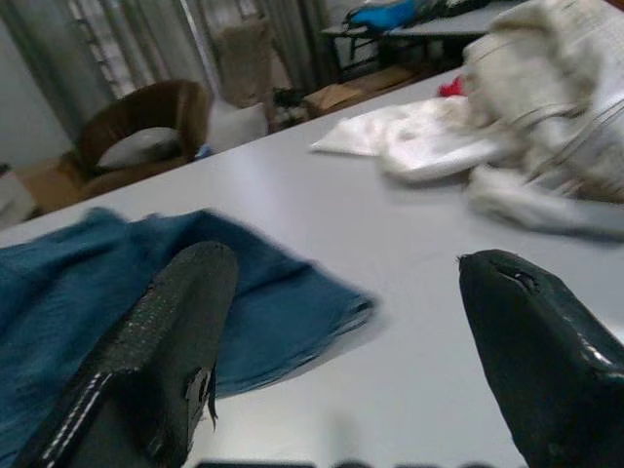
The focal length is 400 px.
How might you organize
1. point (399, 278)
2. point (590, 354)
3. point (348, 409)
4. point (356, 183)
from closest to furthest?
point (590, 354) → point (348, 409) → point (399, 278) → point (356, 183)

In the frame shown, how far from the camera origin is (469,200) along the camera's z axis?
370 millimetres

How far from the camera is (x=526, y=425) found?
72 mm

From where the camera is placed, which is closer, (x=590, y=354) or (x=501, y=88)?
(x=590, y=354)

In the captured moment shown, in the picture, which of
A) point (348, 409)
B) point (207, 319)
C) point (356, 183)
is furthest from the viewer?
point (356, 183)

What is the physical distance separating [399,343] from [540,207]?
0.512 feet

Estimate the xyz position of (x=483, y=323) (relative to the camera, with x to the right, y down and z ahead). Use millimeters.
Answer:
(38, 20, 88)

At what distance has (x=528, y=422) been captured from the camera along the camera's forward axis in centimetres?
7.1

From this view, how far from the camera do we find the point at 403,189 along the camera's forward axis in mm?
430

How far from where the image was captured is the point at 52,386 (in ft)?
0.85

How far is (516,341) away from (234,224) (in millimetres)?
256

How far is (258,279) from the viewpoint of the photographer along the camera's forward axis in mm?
301

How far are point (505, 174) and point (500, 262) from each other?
0.30 m

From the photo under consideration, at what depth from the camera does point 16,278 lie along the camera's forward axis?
1.018 ft

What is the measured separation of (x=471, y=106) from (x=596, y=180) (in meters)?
0.22

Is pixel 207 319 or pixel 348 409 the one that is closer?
pixel 207 319

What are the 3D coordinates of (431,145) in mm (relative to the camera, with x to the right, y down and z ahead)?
(134, -103, 453)

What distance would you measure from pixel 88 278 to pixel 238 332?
5.04 inches

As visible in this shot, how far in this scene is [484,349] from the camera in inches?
3.45

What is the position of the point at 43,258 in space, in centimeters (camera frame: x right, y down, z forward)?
(-22.6, 2.0, 32.6)

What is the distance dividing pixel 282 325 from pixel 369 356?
0.07m

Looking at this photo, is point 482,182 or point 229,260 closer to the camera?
point 229,260

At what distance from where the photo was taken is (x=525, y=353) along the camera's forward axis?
72mm
